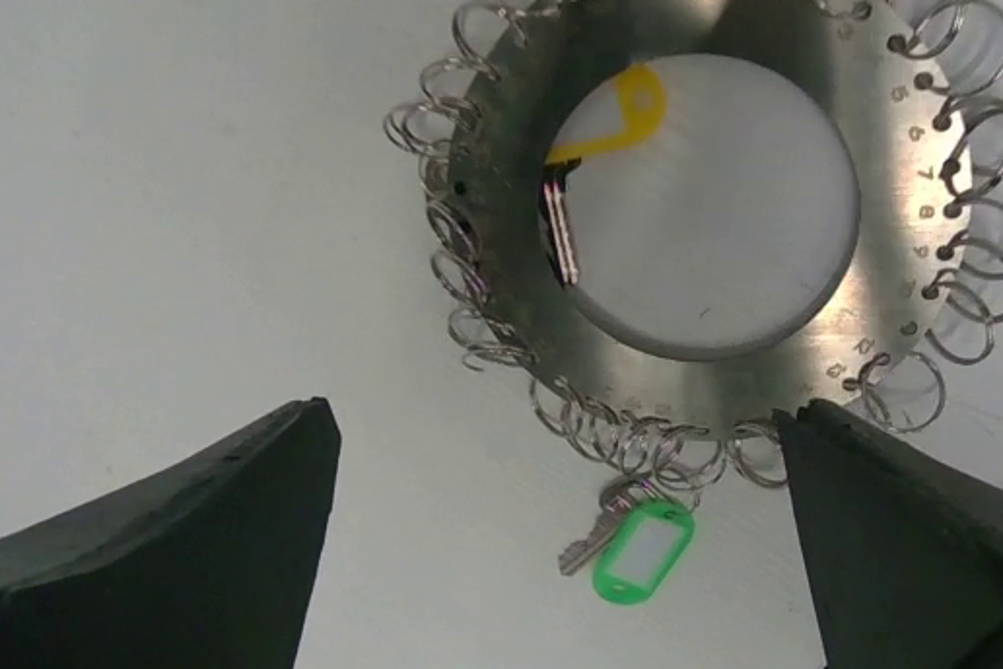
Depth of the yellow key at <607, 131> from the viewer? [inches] I'd estimate 9.1 in.
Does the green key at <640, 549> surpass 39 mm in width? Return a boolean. False
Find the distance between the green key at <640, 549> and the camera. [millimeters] 284 mm or so.
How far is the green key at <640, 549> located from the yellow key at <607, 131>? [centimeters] Looks like 14.1 cm.
